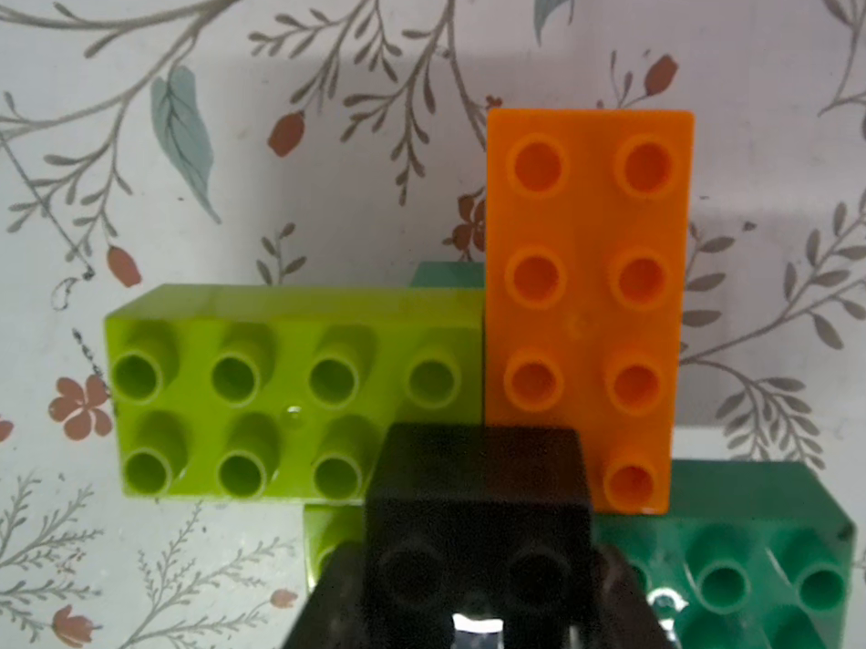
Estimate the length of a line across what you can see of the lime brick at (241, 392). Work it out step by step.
True size: about 6.3 cm
Edges: (111, 390), (481, 396)
Apparent size = sqrt((481 - 111)^2 + (396 - 390)^2) = 370 px
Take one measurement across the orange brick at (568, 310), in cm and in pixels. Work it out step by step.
True size: about 3.1 cm
Edges: (486, 309), (680, 312)
Apparent size = sqrt((680 - 486)^2 + (312 - 309)^2) = 194 px
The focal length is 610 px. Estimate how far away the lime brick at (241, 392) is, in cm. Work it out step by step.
Distance = focal length * true size / apparent size = 610 * 6.3 / 370 = 10.4 cm
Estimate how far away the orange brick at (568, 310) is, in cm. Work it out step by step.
Distance = focal length * true size / apparent size = 610 * 3.1 / 194 = 9.7 cm
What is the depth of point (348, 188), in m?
0.143
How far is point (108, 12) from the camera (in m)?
0.138
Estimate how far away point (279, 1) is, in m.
0.137
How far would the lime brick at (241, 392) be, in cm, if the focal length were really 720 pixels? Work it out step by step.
Distance = focal length * true size / apparent size = 720 * 6.3 / 370 = 12.3 cm
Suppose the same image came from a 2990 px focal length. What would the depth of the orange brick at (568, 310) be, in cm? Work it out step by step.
Distance = focal length * true size / apparent size = 2990 * 3.1 / 194 = 47.8 cm
